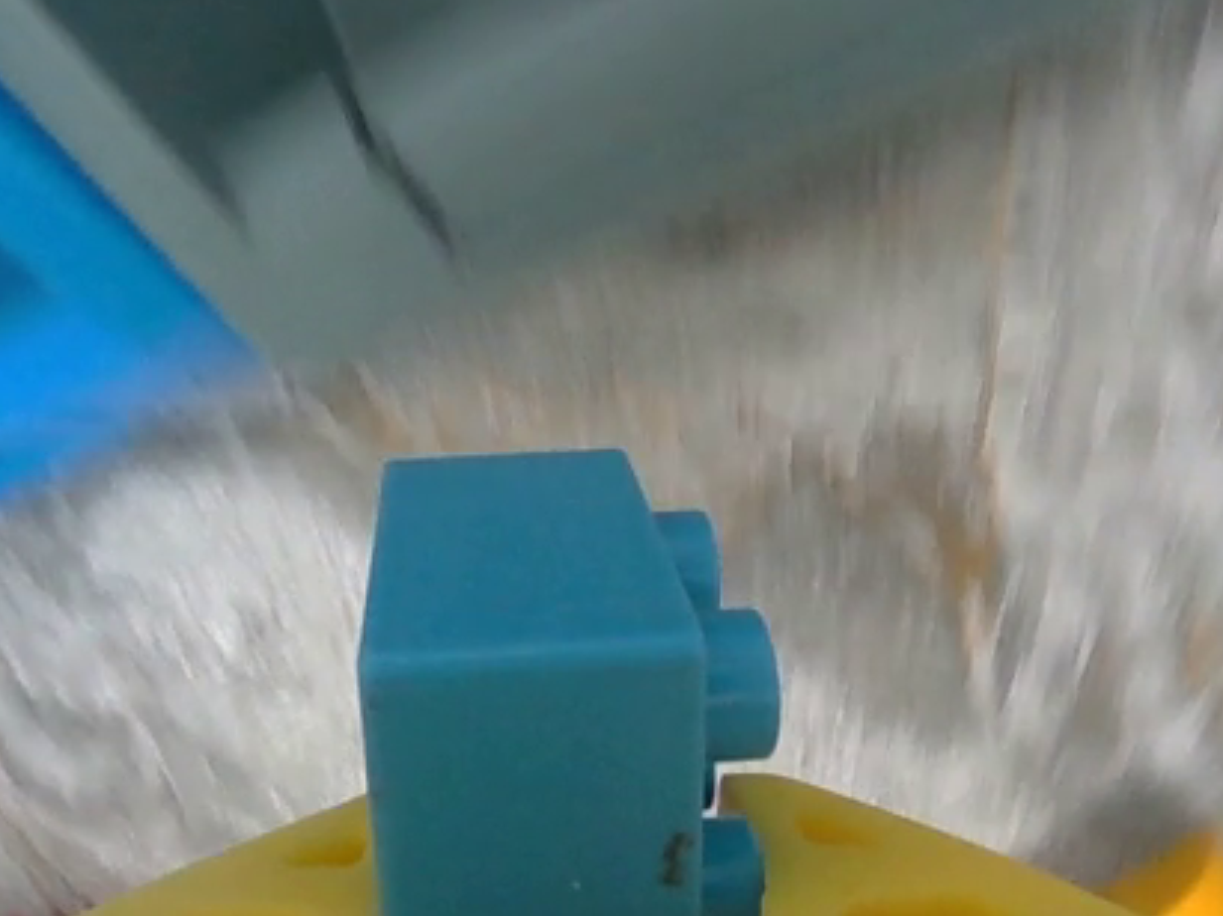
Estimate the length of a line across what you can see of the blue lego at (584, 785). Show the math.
Actual size ~ 1.9 cm
Endpoints: (370, 785), (703, 785)
Size in pixels = 703 - 370 = 333 px
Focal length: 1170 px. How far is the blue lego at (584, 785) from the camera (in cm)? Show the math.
Depth = focal length * actual size / size in pixels = 1170 * 1.9 / 333 = 6.7 cm
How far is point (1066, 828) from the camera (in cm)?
17.8
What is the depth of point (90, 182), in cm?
13.7
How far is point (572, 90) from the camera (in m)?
0.139
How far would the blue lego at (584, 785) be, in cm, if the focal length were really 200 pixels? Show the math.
Depth = focal length * actual size / size in pixels = 200 * 1.9 / 333 = 1.1 cm
